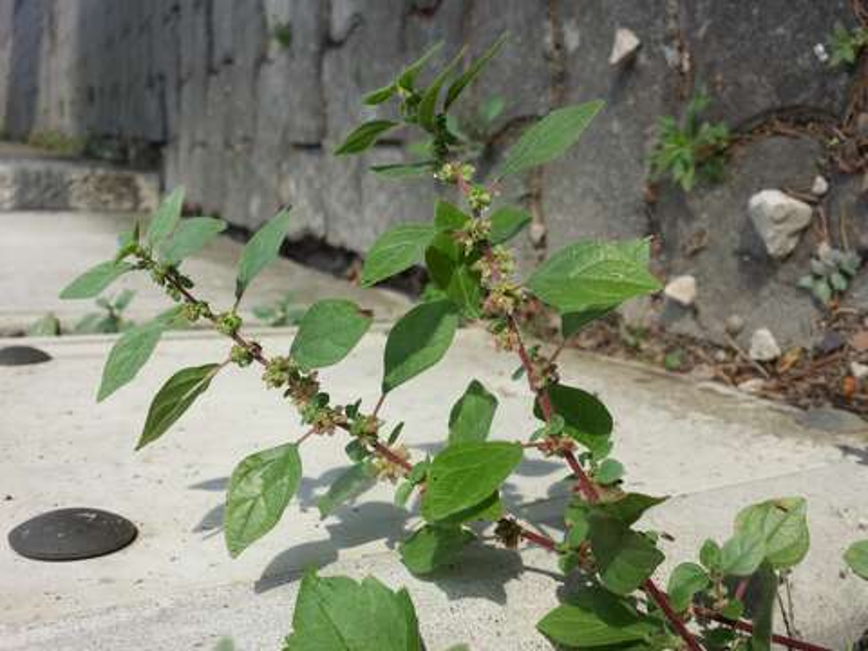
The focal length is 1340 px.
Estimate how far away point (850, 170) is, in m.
0.538
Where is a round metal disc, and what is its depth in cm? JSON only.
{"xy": [71, 534], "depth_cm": 39.5}
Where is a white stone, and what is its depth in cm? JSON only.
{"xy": [778, 221], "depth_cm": 55.9}
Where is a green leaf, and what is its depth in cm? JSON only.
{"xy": [592, 275], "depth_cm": 32.2}
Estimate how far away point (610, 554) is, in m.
0.314
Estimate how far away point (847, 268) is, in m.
0.538
